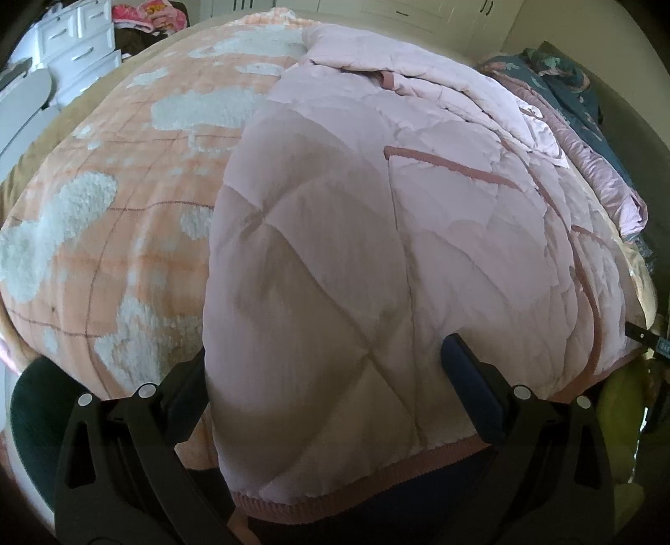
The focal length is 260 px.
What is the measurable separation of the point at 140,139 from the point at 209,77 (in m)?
0.147

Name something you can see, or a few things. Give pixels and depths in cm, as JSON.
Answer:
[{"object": "peach bedspread", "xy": [126, 189], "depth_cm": 12.7}, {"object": "pale pink quilted jacket", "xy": [419, 210], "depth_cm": 13.3}]

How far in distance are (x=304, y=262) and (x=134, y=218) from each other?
0.377 ft

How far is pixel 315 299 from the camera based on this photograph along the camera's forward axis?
9.3 cm

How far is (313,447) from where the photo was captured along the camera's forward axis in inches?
2.90

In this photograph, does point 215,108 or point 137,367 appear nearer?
point 137,367

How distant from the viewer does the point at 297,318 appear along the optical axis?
8.8 centimetres

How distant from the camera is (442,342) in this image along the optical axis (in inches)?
4.04

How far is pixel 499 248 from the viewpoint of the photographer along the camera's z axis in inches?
5.25

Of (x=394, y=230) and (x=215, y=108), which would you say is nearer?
(x=394, y=230)

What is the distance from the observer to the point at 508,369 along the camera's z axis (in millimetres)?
104

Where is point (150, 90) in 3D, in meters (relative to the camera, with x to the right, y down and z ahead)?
(-0.225, -0.216, 0.197)

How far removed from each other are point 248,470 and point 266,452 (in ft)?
0.036

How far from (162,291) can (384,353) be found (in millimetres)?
107

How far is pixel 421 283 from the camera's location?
11.5 cm

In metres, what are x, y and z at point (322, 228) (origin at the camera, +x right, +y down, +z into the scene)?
(-0.005, -0.016, 0.107)

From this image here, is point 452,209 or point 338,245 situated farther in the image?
point 452,209

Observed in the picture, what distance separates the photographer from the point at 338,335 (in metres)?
0.091
